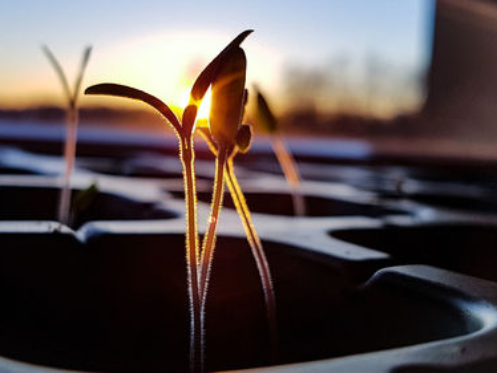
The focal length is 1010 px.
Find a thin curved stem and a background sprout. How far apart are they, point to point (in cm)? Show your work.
Thin curved stem: at (193, 255), depth: about 16.4 cm
Background sprout: at (69, 128), depth: about 26.4 cm
Gap in the image plane: about 4.2 cm
Depth gap = 26.4 - 16.4 = 10.0 cm
Total distance = sqrt(gap in the image plane^2 + depth gap^2) = sqrt(4.2^2 + 10.0^2) = 10.8 cm
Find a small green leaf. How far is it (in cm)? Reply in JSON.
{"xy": [136, 96], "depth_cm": 15.6}
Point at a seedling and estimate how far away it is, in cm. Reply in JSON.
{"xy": [189, 177], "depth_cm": 16.4}
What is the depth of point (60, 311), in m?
0.218
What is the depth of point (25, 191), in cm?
32.1
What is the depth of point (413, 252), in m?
0.288
